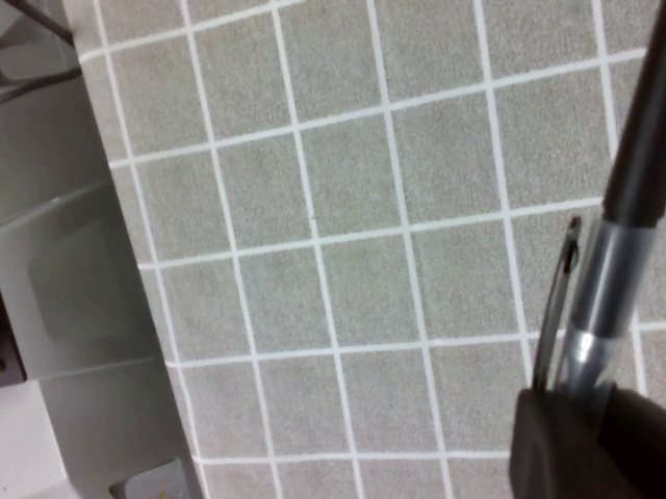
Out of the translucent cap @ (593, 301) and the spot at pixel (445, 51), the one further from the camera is the spot at pixel (445, 51).
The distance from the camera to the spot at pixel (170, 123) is 276 mm.
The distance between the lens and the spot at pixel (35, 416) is 442 mm.
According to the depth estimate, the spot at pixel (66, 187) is 438 mm from the camera.
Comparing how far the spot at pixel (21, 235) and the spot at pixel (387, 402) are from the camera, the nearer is the spot at pixel (387, 402).
